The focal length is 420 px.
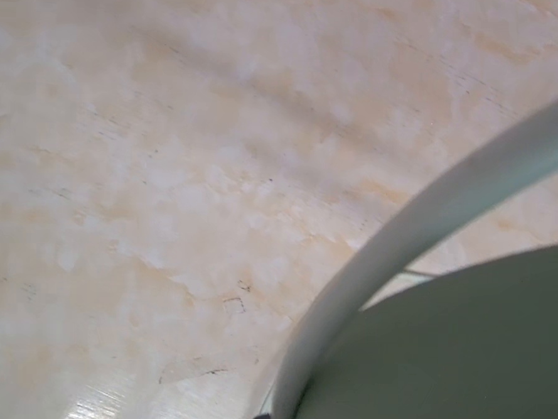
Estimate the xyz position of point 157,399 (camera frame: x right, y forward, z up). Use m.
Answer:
(-0.083, 0.294, -0.122)

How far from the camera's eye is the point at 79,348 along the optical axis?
0.29m

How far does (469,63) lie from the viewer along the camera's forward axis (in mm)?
337

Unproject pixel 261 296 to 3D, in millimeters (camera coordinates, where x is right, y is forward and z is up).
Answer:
(-13, 307, -58)

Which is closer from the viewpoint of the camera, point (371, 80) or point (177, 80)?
point (177, 80)

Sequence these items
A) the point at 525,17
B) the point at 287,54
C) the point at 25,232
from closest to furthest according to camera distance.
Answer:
1. the point at 25,232
2. the point at 287,54
3. the point at 525,17

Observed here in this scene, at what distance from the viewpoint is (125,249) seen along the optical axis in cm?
29.5

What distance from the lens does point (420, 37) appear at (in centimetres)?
33.2

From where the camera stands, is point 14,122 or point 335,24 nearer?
point 14,122

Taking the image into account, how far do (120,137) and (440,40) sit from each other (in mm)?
256

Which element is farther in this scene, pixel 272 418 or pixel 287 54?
pixel 287 54

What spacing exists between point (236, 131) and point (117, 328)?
0.504 ft

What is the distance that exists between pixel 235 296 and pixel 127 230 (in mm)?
87

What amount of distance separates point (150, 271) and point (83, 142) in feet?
0.31

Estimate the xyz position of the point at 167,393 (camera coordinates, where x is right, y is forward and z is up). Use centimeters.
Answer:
(-7.7, 29.5, -11.8)

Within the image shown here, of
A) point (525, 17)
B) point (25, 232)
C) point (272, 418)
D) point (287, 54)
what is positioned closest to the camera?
point (272, 418)

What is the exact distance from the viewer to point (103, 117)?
0.973 feet

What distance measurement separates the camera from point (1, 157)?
287 mm

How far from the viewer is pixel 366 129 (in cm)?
32.2

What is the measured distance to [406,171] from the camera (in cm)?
32.6

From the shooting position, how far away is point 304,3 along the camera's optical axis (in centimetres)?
32.0

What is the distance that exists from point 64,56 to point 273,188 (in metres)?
0.17

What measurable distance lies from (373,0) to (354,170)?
0.13 meters
